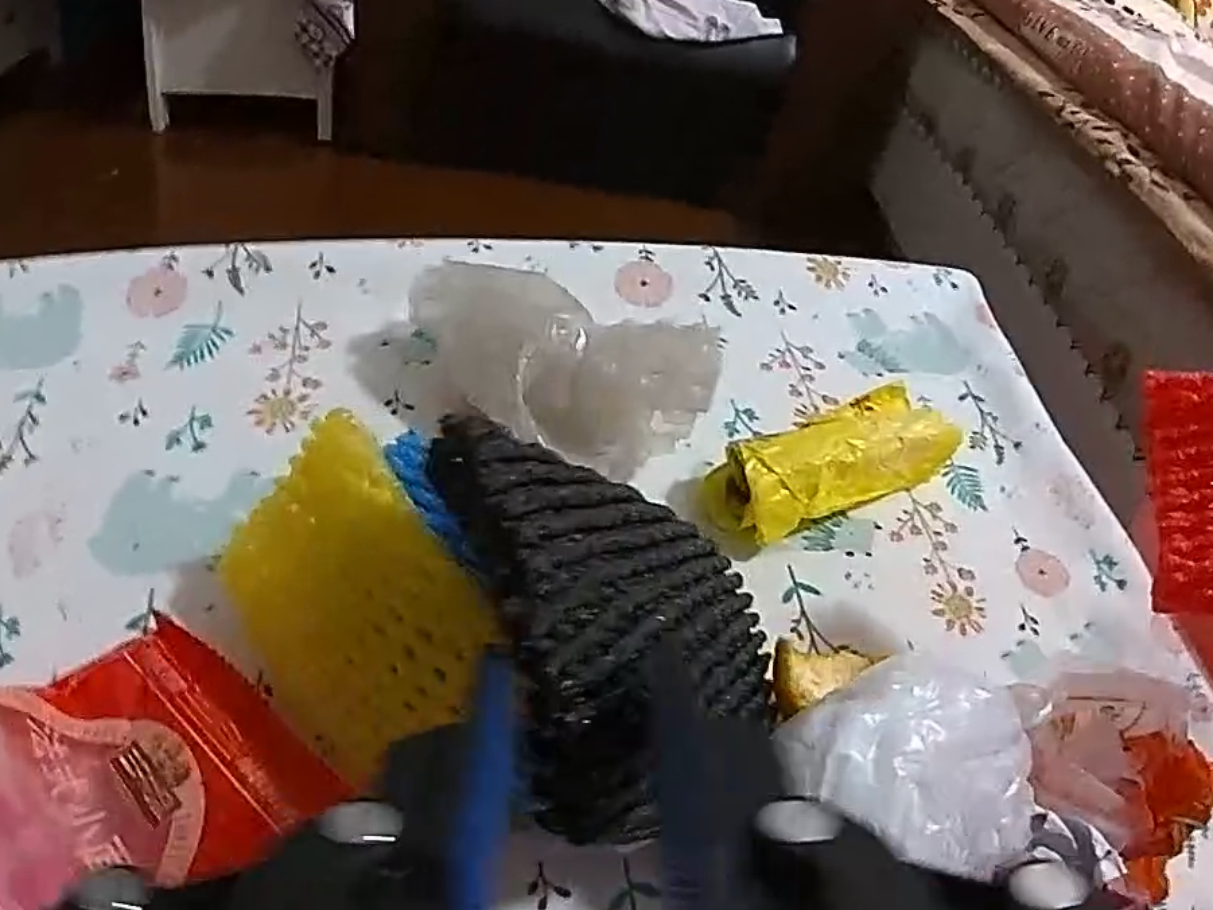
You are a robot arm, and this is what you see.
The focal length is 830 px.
Assuming they are the same real size, which would fill more of this camera's frame, the red packet seen at (x=144, y=758) or the yellow wrapper? The red packet.
If the red packet seen at (x=144, y=758)'s image x-coordinate (increasing rightward) were mistakenly reported using the yellow wrapper's, would the value be too small or too large? Too large.
If a printer prints this photo starting from its bottom edge, which of the yellow wrapper or the red packet seen at (x=144, y=758) gets printed first? The red packet.
Which side of the yellow wrapper would you tap to send it away from the middle of the picture, right or left? Left.
